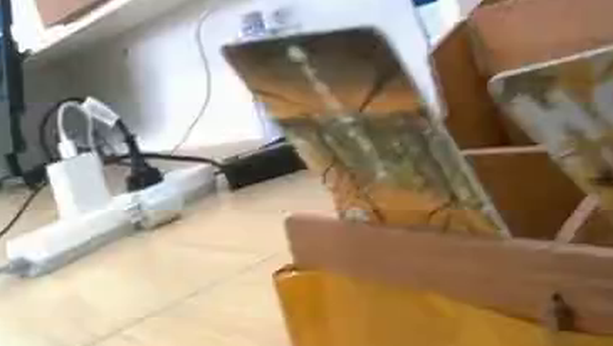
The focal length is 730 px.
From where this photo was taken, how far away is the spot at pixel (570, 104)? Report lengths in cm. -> Depth: 11 cm.
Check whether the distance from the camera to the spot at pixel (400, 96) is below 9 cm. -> nope
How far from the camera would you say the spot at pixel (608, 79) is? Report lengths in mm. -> That's 99 mm.
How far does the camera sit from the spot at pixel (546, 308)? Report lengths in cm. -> About 15 cm from the camera.
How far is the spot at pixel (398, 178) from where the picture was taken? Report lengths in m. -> That's 0.17 m.
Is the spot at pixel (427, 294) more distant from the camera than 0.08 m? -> yep
